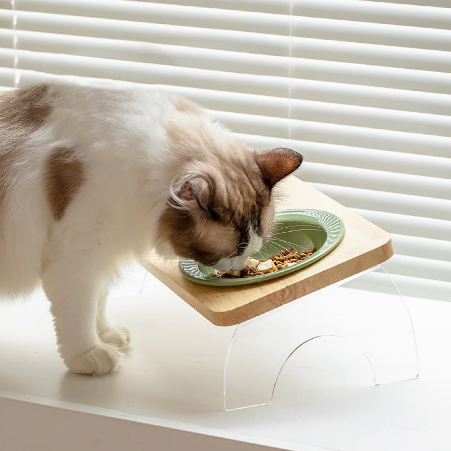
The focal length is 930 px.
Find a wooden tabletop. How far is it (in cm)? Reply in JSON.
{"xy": [288, 286], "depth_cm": 71.4}
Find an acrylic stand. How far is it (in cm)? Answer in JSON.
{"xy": [323, 325], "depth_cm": 82.9}
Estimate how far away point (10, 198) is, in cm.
72.7
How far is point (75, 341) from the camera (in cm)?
75.7
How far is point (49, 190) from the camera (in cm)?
71.9
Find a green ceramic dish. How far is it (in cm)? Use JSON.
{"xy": [282, 238], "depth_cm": 82.4}
